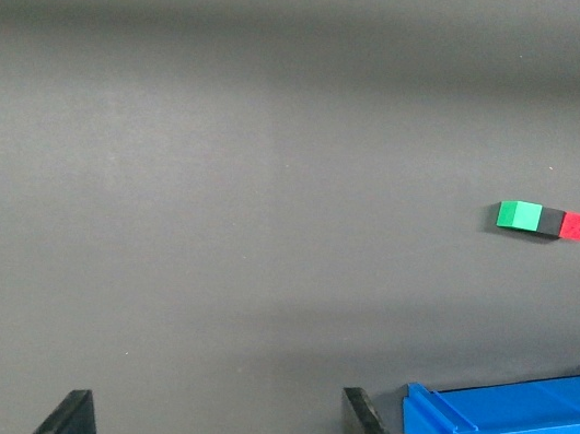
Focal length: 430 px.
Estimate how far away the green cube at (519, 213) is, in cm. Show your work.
Real size: about 3.7 cm
Edges: (517, 229), (521, 202)
Size in the image = sqrt((521 - 517)^2 + (229 - 202)^2) = 27 px
Depth = focal length * real size / size in the image = 430 * 3.7 / 27 = 58.9 cm
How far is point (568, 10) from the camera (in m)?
0.570
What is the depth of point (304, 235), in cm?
58.5
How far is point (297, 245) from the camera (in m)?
0.586
